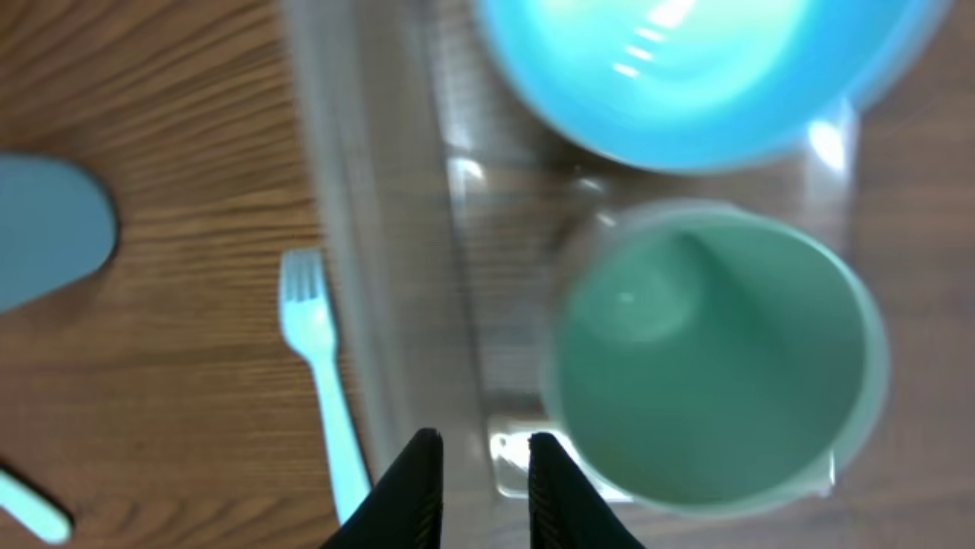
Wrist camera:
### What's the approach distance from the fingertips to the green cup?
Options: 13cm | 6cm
6cm

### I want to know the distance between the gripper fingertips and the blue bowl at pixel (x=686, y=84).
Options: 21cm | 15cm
15cm

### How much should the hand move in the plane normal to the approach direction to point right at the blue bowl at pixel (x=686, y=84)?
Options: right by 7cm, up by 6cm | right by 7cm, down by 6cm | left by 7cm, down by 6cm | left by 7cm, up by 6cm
right by 7cm, up by 6cm

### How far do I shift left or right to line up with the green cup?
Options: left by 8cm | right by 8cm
right by 8cm

